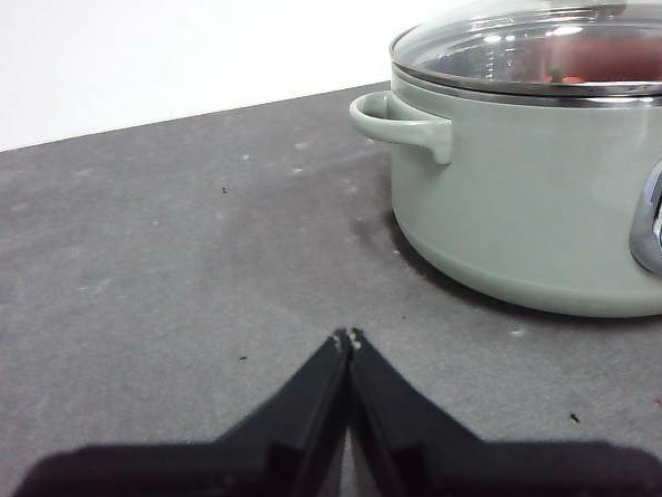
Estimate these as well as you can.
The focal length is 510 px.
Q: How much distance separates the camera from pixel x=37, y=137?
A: 72.3 cm
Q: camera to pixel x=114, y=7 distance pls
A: 67.3 cm
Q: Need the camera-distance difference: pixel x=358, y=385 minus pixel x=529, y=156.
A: -14.4 cm
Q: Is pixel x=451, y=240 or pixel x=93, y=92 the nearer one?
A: pixel x=451, y=240
